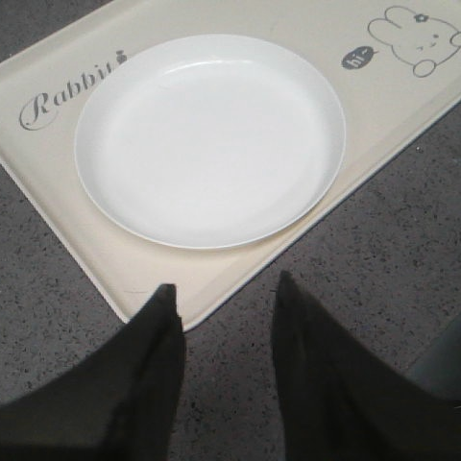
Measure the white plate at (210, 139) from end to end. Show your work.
Physical span ≈ 18.2 cm
Endpoints: (75, 141), (344, 141)
Apparent span = 344 - 75 = 269 px
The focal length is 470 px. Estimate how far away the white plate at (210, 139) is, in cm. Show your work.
Depth = focal length · physical span / apparent span = 470 · 18.2 / 269 = 31.8 cm
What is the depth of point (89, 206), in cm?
31.8
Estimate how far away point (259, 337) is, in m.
0.268
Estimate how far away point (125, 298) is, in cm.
28.3
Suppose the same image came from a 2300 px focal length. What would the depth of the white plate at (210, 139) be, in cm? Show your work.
Depth = focal length · physical span / apparent span = 2300 · 18.2 / 269 = 155.6 cm
